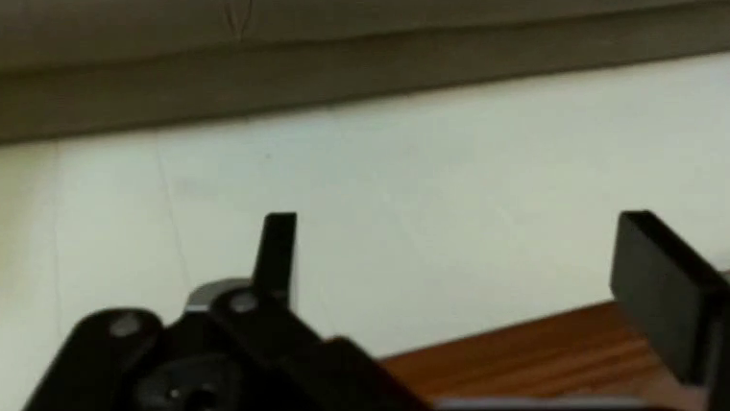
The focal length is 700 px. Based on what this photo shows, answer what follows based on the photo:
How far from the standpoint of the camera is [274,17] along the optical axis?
0.528 meters

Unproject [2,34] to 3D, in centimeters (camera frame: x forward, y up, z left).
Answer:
(46.6, 11.8, 24.9)

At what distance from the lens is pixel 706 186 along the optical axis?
58.5 cm

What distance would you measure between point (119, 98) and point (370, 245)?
225 mm

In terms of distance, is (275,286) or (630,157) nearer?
(275,286)

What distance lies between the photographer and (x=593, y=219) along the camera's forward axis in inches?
21.47

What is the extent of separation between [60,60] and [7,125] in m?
0.073

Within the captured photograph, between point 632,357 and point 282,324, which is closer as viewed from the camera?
point 282,324

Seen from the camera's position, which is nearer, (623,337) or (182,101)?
(623,337)

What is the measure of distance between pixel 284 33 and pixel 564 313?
0.303 meters

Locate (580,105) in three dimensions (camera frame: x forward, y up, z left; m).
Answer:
(0.658, 0.094, -0.199)

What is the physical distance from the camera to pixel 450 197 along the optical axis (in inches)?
21.67

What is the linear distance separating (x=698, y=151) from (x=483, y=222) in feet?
0.734

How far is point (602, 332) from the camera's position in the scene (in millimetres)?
364

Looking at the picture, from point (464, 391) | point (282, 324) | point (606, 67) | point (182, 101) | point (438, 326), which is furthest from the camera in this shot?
point (606, 67)

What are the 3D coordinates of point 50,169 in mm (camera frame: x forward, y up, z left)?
(525, 27, 240)

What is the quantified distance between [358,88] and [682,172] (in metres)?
0.277

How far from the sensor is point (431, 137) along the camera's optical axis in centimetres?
60.3

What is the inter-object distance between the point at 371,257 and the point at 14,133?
0.945 ft

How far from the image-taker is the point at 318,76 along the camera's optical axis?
58.4cm

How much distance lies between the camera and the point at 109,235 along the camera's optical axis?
0.484 m

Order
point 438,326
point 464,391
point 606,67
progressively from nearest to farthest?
point 464,391 < point 438,326 < point 606,67

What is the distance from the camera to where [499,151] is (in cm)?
59.8
